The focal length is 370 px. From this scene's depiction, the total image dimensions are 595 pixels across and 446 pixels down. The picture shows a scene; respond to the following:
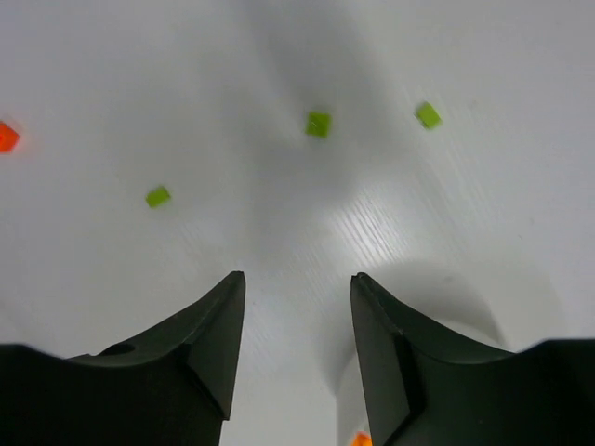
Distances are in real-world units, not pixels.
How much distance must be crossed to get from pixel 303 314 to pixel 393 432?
225 mm

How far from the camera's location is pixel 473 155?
0.263m

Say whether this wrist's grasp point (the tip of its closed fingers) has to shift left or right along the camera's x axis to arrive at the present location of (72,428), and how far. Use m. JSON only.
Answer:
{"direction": "left", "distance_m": 0.025}

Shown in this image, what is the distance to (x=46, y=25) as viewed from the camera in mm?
253

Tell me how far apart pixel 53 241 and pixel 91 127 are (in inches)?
4.01

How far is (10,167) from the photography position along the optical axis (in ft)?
0.928

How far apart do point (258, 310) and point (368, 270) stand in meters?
0.097

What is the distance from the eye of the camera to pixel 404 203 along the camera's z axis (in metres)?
0.275

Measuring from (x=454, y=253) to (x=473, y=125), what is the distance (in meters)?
0.096

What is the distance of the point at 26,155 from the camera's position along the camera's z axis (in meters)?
0.280

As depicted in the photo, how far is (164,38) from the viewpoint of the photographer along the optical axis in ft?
0.827

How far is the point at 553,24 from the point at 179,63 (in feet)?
0.828

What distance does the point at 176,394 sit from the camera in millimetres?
67

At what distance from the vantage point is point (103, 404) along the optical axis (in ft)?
0.161

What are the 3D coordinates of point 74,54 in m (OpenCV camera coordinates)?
(-0.164, -0.124, 0.258)

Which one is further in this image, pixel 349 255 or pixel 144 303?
pixel 144 303

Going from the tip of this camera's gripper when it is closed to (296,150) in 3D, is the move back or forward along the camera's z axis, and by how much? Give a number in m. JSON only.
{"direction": "forward", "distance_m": 0.120}

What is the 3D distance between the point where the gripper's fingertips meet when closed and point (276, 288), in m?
0.155

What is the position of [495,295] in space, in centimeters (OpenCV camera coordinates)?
(15.4, 5.5, 29.2)

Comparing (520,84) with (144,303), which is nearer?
(520,84)

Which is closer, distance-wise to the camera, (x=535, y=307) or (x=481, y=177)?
(x=481, y=177)

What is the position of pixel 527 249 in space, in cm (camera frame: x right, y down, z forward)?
(17.2, 1.7, 28.0)

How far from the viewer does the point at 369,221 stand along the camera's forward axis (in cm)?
28.0

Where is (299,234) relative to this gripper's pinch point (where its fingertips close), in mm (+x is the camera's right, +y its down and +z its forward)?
(-1, -16, 137)

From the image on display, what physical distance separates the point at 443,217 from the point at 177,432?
0.249m
